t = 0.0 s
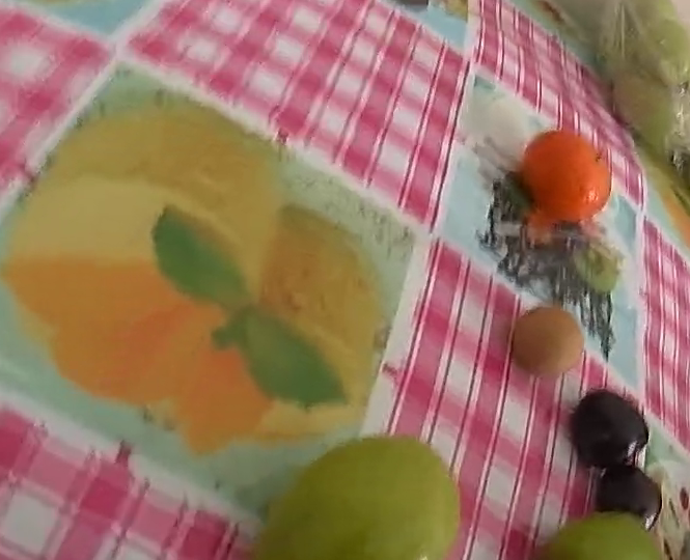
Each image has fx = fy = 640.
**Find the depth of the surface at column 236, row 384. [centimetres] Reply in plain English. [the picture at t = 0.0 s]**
16.2 centimeters from the camera.

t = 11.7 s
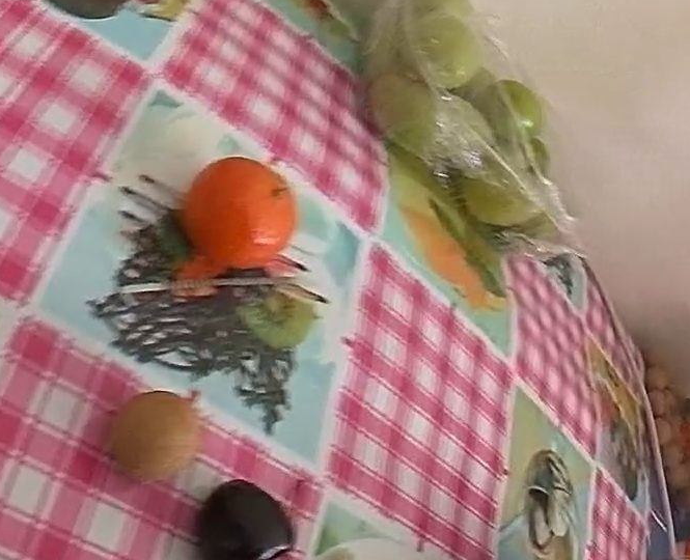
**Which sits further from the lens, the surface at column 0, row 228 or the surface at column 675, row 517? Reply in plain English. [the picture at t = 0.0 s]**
That would be the surface at column 675, row 517.

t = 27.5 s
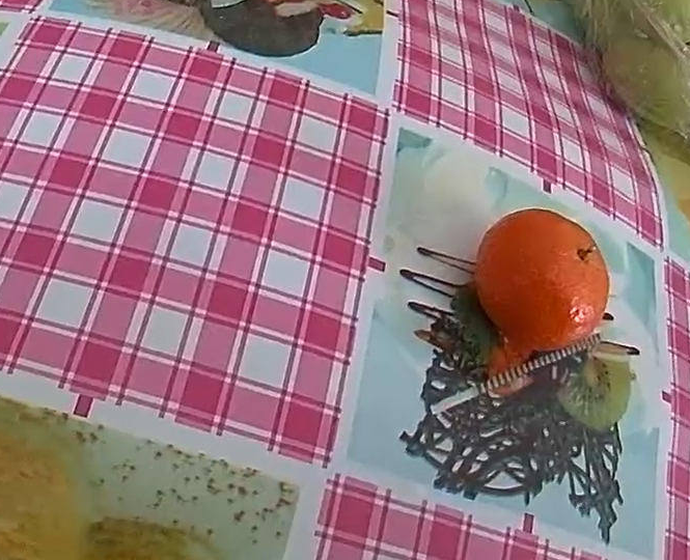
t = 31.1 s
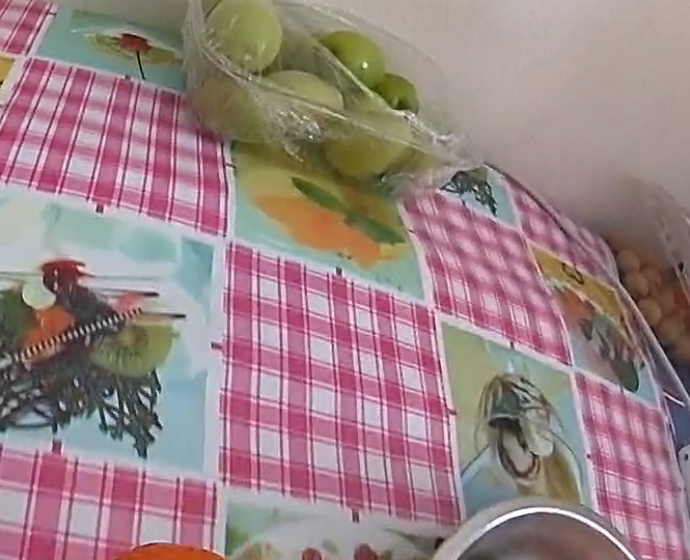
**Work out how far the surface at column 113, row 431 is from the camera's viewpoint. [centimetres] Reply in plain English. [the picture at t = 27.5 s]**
13.7 centimeters or so.

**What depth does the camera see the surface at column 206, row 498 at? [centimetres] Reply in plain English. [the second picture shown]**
Its depth is about 18.0 centimeters.

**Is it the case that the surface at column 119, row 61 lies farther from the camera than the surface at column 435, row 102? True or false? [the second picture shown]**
False.

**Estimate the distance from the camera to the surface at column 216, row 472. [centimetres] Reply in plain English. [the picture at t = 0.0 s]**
Its depth is about 14.8 centimeters.

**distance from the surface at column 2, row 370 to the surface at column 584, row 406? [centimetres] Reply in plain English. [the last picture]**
Approximately 34.7 centimeters.

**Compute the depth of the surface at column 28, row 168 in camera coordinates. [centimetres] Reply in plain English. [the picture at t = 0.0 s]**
16.2 centimeters, roughly.

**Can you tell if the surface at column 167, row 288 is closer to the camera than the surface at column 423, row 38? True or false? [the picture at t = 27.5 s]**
True.

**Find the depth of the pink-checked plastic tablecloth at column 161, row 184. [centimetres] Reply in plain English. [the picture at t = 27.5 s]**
Roughly 17.4 centimeters.

